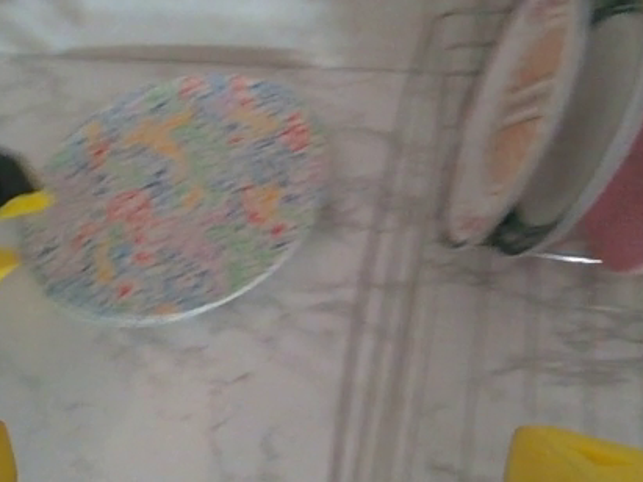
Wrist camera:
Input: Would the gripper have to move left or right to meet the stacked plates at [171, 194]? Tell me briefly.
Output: Pretty sure it's left.
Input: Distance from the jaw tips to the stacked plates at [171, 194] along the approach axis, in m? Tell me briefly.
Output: About 0.397 m, forward only.
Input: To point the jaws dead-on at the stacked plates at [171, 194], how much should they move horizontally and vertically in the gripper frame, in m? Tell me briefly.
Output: Move 0.074 m to the left and 0.121 m down.
